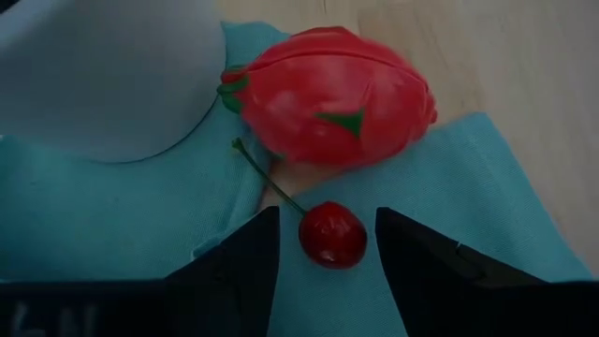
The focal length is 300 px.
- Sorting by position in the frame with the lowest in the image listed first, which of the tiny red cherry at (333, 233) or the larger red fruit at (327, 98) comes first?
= the tiny red cherry
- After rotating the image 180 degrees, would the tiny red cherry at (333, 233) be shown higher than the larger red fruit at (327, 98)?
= yes
